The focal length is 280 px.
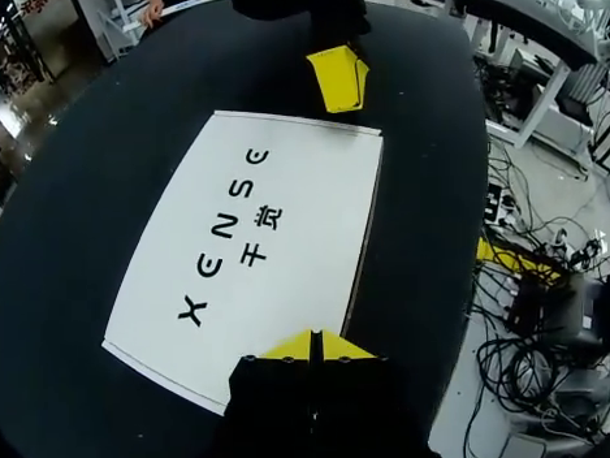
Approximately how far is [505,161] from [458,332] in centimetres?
139.9

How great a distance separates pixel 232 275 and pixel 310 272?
40 millimetres

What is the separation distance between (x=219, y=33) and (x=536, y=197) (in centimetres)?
147.5

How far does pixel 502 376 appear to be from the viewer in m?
0.62

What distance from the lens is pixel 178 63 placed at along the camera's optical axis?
1.100 ft

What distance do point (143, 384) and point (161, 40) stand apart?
1.926 feet

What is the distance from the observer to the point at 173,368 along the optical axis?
0.13 m

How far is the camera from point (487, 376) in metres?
0.64

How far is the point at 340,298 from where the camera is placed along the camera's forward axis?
5.00 inches

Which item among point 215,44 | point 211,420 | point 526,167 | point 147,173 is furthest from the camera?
point 526,167

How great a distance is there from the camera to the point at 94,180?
0.801 ft

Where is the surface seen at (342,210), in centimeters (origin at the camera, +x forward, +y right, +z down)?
(15.1, 2.1, -1.1)

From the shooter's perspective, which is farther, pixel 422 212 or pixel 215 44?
pixel 215 44

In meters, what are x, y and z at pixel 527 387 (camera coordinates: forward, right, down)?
(0.569, 0.731, 0.529)

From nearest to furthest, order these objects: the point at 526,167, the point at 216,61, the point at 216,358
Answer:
the point at 216,358 < the point at 216,61 < the point at 526,167

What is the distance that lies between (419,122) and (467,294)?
0.17 metres

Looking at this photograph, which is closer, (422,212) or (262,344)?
(262,344)

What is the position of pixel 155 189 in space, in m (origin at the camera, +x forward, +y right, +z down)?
(0.225, -0.138, -0.037)

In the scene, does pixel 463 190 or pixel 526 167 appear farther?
pixel 526 167

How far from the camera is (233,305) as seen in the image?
0.423ft

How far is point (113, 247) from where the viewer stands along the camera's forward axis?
0.20m

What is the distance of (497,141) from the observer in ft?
3.87

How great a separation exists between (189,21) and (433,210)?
0.63m
